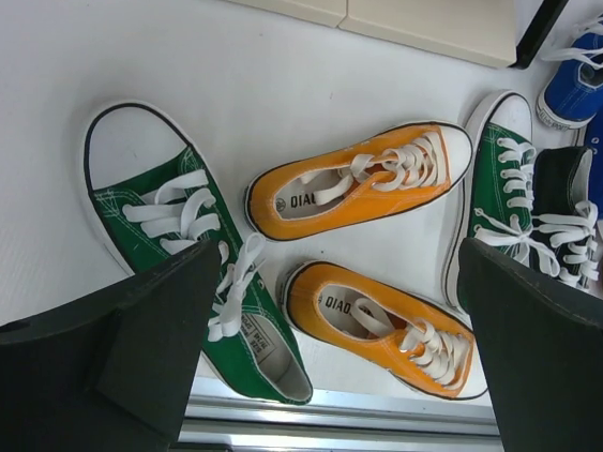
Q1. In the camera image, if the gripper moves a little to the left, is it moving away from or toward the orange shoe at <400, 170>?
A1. away from

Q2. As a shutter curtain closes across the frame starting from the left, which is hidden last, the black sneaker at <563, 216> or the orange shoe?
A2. the black sneaker

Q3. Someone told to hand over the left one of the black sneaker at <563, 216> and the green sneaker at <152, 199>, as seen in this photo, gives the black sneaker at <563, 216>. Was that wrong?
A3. yes

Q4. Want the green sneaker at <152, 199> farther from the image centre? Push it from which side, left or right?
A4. right

